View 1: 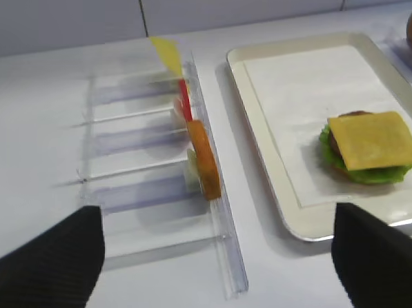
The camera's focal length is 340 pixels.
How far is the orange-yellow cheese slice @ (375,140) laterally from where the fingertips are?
195 mm right

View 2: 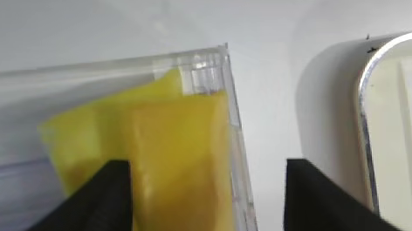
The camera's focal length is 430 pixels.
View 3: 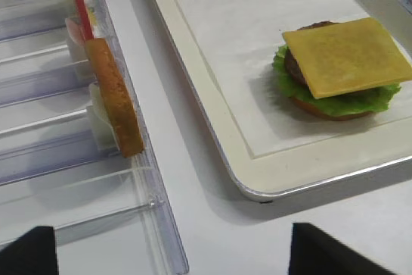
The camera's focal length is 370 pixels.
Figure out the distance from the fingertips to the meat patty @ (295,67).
276 mm

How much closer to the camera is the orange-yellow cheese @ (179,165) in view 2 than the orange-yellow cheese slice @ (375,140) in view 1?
288 mm

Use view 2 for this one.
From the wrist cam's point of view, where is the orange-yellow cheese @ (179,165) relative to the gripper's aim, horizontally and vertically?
9 mm left / 4 mm up

